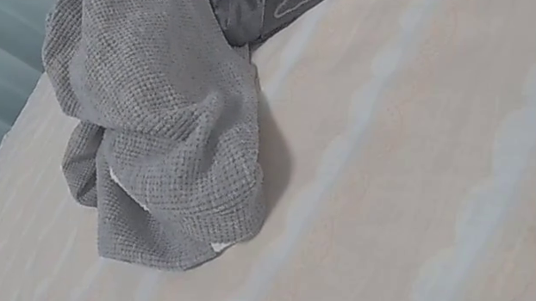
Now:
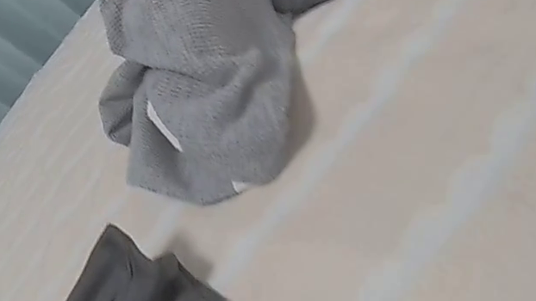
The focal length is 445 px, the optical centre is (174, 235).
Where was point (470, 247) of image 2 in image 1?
[490, 291]
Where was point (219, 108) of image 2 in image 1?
[183, 166]
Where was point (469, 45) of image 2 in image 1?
[447, 53]
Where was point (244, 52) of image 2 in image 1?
[202, 97]
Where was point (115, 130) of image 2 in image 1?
[83, 193]
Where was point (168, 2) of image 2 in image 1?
[113, 55]
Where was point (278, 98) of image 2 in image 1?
[247, 143]
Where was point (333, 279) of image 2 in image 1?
out of view
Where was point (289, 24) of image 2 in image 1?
[247, 57]
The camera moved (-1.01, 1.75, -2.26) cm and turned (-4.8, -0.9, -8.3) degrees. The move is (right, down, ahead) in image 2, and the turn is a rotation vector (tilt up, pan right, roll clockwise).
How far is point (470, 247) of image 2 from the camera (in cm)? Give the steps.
Match in image 1: (490, 291)
Lens distortion: too large to triangulate
Estimated depth ≈ 14.4 cm
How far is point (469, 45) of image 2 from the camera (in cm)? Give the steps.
Match in image 1: (447, 53)
Lens distortion: too large to triangulate
Estimated depth ≈ 18.0 cm
